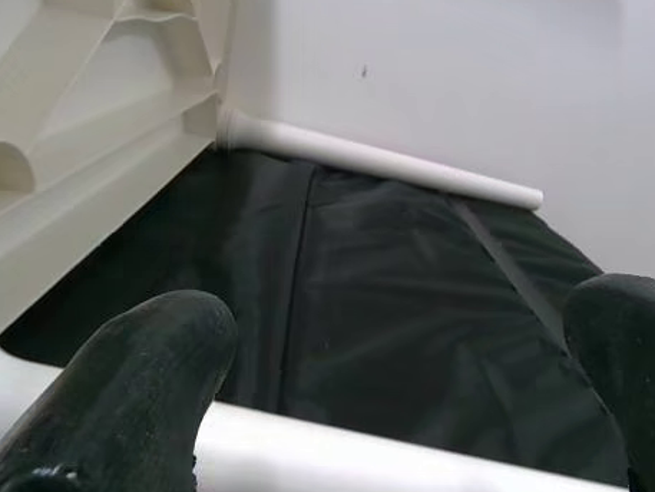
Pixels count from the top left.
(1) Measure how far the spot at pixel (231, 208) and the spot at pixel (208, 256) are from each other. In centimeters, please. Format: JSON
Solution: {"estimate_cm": 9.4}
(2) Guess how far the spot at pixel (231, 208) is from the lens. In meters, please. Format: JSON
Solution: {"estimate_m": 0.434}
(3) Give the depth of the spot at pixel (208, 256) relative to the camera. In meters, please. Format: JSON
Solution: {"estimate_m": 0.346}
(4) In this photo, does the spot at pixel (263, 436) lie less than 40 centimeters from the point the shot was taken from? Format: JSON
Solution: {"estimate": true}
